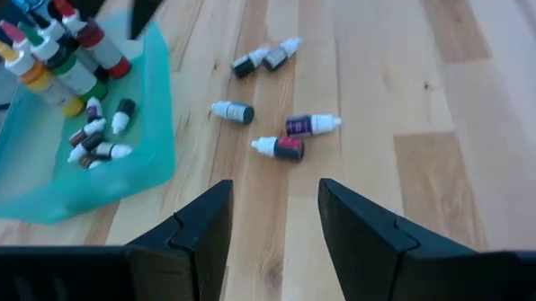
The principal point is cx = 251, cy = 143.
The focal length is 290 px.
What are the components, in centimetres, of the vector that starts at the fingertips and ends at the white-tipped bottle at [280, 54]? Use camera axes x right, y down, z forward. (2.2, -11.7, 21.1)
